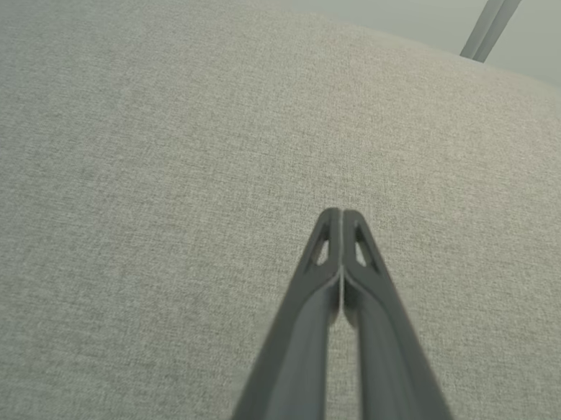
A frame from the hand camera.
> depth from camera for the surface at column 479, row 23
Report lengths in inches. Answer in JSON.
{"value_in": 23.8}
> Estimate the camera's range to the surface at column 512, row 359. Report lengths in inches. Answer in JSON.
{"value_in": 6.4}
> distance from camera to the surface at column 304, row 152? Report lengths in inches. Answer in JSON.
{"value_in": 8.7}
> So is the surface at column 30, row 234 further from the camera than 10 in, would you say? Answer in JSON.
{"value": false}
